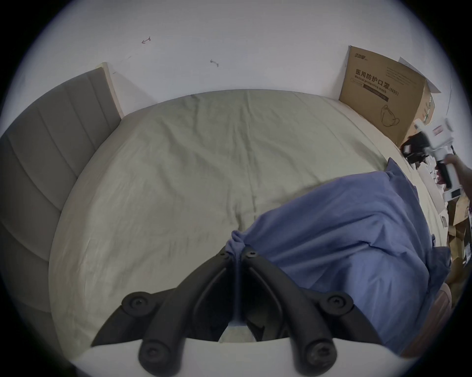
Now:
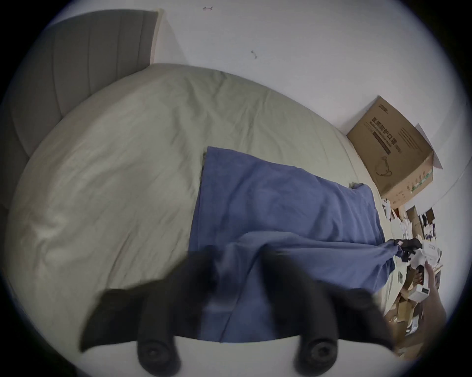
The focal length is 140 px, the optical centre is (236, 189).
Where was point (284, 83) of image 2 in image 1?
[257, 77]
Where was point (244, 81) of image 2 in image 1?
[218, 94]
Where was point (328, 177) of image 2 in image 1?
[349, 164]
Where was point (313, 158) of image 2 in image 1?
[327, 149]
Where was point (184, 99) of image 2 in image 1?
[165, 148]
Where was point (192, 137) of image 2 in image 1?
[191, 196]
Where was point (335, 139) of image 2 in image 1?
[333, 110]
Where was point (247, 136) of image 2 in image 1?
[250, 163]
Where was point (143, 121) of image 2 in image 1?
[134, 196]
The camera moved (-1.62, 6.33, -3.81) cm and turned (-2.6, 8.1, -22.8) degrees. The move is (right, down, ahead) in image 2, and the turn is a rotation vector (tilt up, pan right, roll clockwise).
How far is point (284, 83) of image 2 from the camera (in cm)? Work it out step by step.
In image 1: (257, 77)
Lens distortion: too large to triangulate
Depth ≈ 66.6 cm
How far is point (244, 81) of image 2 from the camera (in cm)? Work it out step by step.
In image 1: (218, 94)
Lens distortion: too large to triangulate
Depth ≈ 59.7 cm
